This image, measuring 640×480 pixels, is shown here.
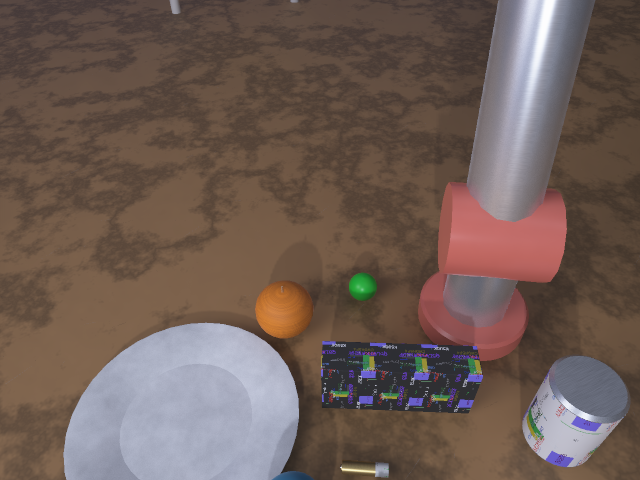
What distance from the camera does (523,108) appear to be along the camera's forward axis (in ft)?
1.506

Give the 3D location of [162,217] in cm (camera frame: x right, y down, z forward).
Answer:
(-27.0, -3.9, 84.4)

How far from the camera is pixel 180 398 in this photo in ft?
1.951

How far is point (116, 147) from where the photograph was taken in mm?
1005

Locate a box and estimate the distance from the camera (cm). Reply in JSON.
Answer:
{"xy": [399, 376], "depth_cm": 52.9}

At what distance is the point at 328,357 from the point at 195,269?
0.305 metres

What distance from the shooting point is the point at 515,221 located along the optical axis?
20.18 inches

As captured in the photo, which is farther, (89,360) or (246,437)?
(89,360)

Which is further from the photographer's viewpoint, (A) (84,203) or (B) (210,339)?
(A) (84,203)

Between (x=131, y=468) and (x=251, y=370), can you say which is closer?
(x=131, y=468)

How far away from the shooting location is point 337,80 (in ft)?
3.937

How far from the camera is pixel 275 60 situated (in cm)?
129.0

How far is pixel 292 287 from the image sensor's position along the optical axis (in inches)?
24.94

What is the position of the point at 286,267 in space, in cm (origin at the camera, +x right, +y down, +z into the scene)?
(-5.1, 4.2, 75.3)

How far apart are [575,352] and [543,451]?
0.532 feet

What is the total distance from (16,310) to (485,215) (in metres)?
0.647

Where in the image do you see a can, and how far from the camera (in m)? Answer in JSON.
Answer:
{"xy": [575, 410], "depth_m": 0.464}

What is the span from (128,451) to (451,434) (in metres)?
0.363

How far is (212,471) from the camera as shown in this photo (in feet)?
1.745
